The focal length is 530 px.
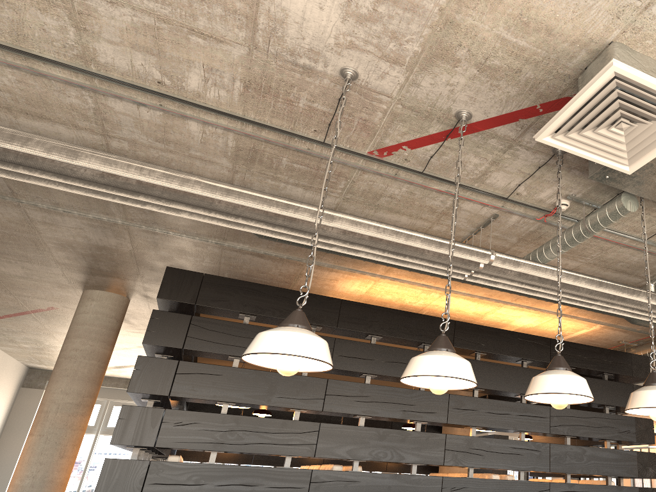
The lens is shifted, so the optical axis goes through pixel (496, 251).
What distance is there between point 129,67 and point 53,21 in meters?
0.35

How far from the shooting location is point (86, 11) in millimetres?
2517

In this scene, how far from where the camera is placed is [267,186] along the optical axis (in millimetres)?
3960

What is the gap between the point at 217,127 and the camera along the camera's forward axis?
10.9ft

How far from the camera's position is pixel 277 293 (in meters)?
4.95

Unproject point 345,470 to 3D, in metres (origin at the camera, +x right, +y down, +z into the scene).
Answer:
(-1.47, 2.14, 5.21)

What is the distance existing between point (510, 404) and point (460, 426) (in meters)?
0.59

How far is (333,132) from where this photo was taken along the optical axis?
3.32 meters

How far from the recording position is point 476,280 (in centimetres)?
453

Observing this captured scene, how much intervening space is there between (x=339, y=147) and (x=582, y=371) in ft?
13.9

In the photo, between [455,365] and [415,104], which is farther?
[415,104]

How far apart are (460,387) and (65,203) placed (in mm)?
3948

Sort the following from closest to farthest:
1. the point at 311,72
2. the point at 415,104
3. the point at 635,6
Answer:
1. the point at 635,6
2. the point at 311,72
3. the point at 415,104

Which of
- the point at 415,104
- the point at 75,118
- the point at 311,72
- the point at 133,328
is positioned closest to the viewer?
the point at 311,72

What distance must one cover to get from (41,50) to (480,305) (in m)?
4.52

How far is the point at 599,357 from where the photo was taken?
254 inches

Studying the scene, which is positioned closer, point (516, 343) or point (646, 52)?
point (646, 52)

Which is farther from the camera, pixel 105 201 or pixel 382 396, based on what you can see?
pixel 382 396

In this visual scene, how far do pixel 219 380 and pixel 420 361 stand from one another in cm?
297

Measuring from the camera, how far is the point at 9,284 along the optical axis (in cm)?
642

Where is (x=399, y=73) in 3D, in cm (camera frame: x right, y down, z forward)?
(-52, -94, 281)

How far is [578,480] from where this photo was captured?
6.82 m

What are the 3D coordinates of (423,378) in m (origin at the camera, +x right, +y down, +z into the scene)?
(-0.36, 0.62, 2.60)
